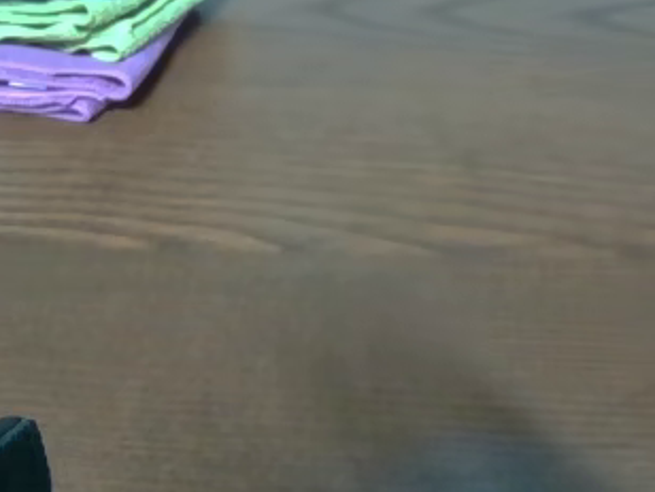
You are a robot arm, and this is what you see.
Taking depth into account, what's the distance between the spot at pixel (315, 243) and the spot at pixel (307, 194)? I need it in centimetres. 3.5 cm
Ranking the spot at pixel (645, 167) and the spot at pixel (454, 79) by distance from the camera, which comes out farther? the spot at pixel (454, 79)
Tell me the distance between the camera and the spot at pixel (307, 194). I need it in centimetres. 35.9 cm
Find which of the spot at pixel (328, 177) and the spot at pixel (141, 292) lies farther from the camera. the spot at pixel (328, 177)
